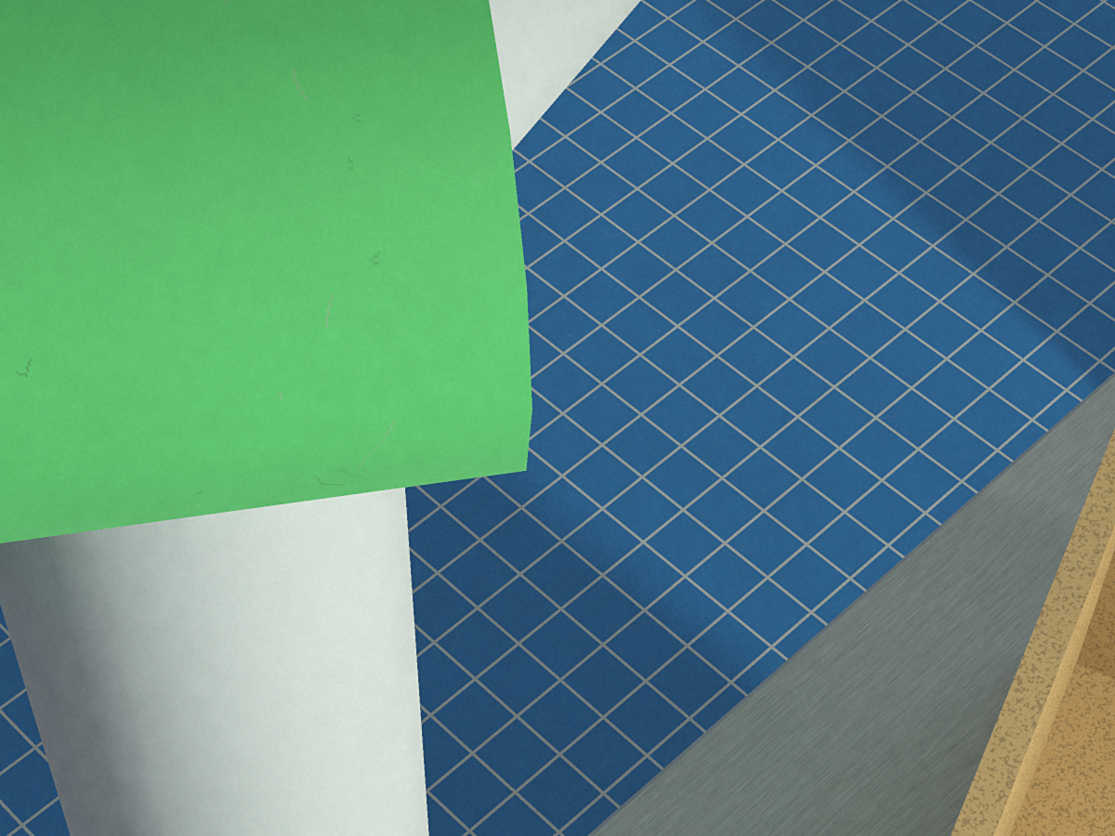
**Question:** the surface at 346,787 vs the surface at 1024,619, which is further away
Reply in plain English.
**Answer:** It would be the surface at 1024,619.

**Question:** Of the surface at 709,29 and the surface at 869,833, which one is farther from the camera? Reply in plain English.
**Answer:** That's the surface at 709,29.

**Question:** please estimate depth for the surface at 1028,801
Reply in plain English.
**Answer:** I'd say 82.5 centimeters.

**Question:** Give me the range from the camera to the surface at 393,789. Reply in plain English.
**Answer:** The surface at 393,789 sits about 43.5 centimeters away.

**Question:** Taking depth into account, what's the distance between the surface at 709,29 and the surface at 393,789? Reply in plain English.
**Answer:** I'd say 168.6 centimeters.

